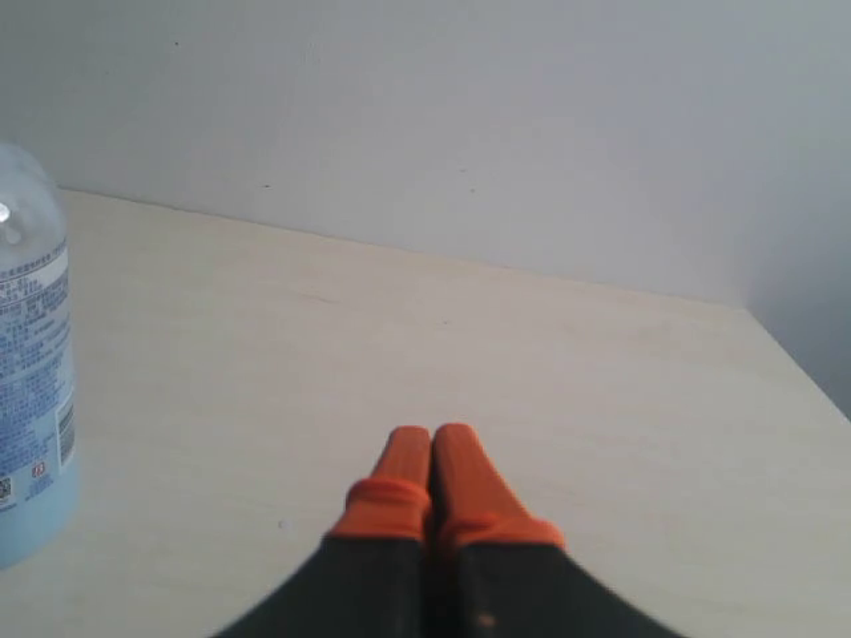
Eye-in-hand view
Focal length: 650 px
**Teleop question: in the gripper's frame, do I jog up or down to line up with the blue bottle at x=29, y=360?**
down

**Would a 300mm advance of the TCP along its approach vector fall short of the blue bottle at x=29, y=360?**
no

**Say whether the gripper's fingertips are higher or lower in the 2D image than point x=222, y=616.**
higher

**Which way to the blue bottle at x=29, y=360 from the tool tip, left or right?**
left

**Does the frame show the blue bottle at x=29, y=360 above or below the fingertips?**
above

